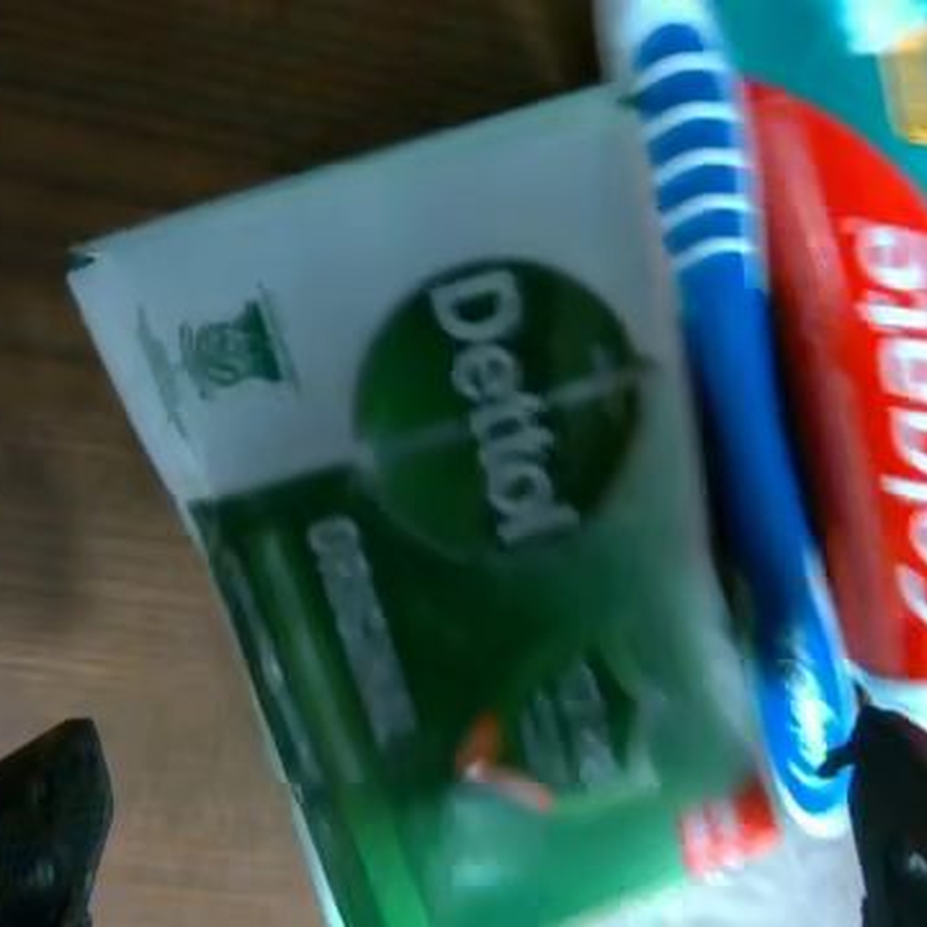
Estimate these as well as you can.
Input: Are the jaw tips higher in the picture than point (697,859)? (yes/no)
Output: Yes.
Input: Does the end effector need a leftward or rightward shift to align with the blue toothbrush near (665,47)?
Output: The blue toothbrush near (665,47)? right.
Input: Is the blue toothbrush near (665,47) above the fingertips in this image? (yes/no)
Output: Yes.
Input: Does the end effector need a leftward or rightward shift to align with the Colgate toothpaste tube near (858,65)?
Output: The Colgate toothpaste tube near (858,65)? right.
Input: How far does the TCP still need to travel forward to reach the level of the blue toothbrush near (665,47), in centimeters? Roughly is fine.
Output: The blue toothbrush near (665,47) is 1 cm ahead.
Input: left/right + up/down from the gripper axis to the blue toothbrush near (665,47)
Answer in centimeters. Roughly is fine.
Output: Move 2 cm right and 7 cm up.
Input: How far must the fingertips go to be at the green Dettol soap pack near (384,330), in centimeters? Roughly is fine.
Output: 5 cm away.
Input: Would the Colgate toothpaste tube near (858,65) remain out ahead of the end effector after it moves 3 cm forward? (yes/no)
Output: No
